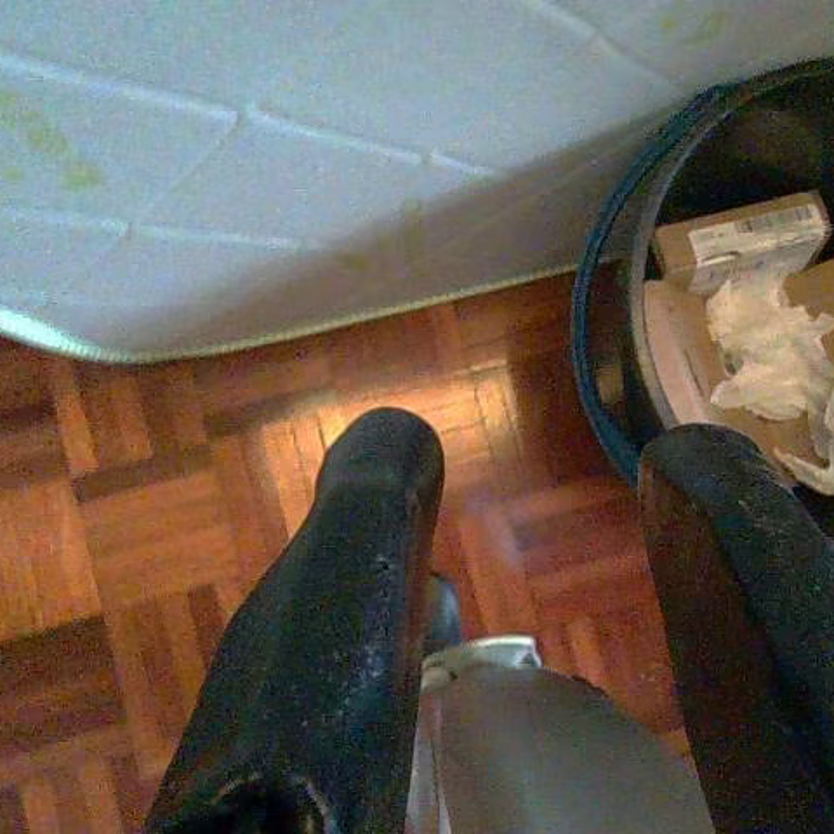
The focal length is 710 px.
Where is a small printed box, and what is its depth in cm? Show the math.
Location: (741, 237)
Endpoints: (660, 266), (829, 225)
Apparent size = sqrt((829 - 660)^2 + (266 - 225)^2) = 174 px
True size ≈ 12.2 cm
Depth = focal length * true size / apparent size = 710 * 12.2 / 174 = 49.8 cm
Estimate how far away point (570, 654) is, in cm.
62.6
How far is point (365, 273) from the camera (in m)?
0.514
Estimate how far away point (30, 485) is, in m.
0.605
